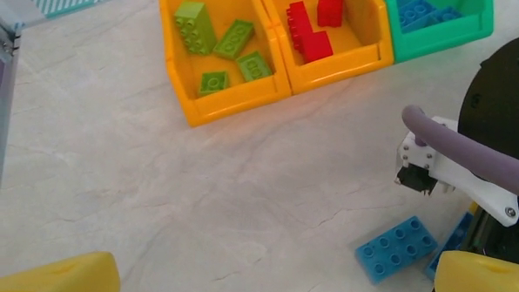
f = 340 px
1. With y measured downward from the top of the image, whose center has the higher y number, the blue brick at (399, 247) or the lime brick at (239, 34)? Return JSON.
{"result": "the blue brick"}
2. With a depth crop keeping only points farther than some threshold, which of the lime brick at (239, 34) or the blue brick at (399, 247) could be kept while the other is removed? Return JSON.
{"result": "the lime brick"}
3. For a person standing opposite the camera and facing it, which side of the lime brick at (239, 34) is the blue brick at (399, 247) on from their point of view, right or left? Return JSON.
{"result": "left"}
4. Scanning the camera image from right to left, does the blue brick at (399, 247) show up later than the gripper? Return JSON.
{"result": "no"}
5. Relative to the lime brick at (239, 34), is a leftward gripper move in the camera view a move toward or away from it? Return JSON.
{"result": "toward"}
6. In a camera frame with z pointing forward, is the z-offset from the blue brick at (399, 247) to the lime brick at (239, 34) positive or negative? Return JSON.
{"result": "positive"}
